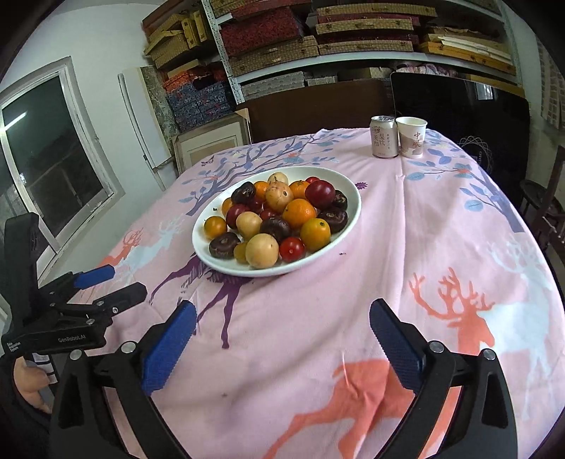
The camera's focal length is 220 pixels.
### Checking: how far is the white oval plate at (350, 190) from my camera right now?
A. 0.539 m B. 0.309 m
B. 0.309 m

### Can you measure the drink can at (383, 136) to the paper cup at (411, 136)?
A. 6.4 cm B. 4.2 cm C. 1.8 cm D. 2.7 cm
A. 6.4 cm

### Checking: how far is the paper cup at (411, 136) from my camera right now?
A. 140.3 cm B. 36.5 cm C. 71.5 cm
B. 36.5 cm

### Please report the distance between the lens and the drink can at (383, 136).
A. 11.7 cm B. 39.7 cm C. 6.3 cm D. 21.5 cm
B. 39.7 cm

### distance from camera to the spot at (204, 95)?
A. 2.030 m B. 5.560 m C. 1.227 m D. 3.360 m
C. 1.227 m

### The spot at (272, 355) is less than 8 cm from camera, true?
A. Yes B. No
B. No

